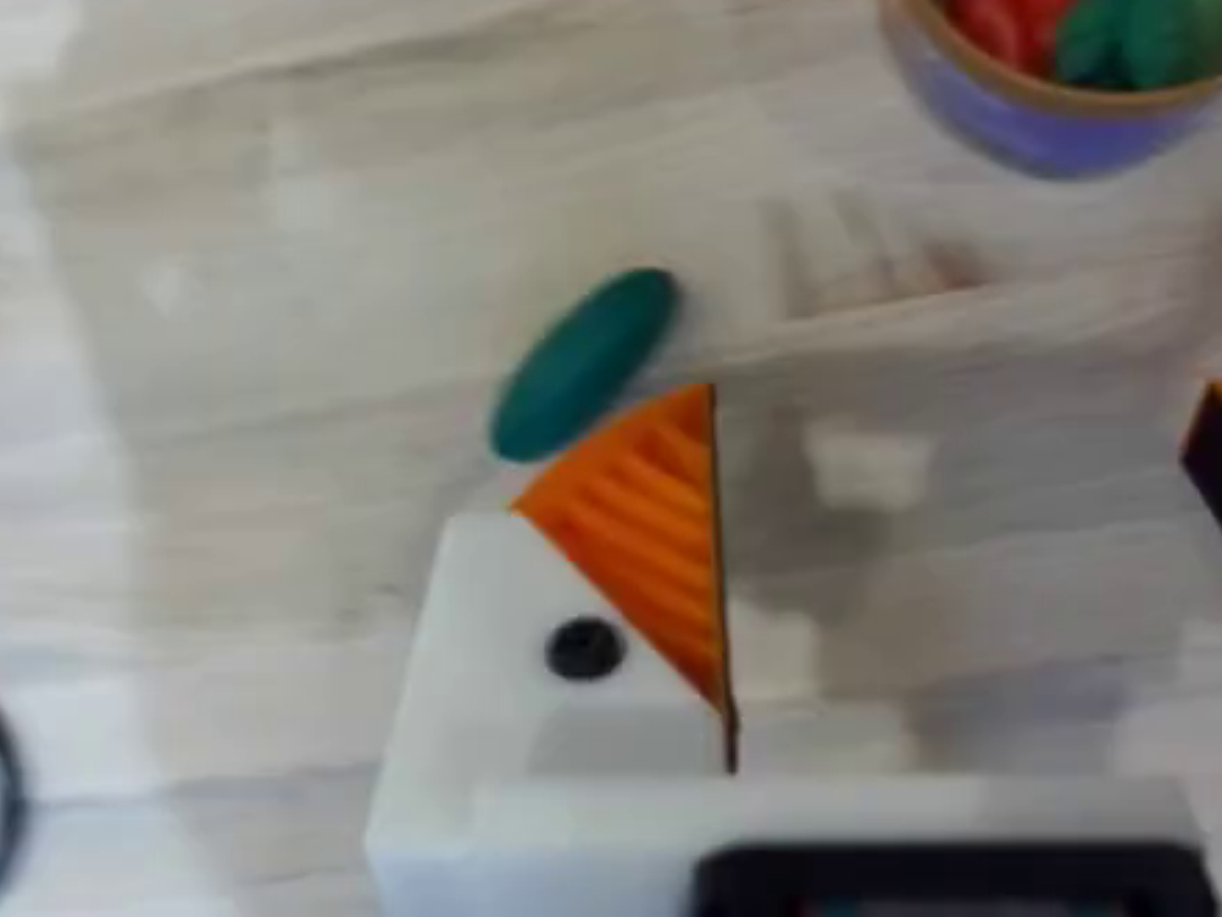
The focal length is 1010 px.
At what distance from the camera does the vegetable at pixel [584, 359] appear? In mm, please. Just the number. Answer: 363
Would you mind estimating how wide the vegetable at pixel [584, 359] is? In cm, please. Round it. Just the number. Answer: 4
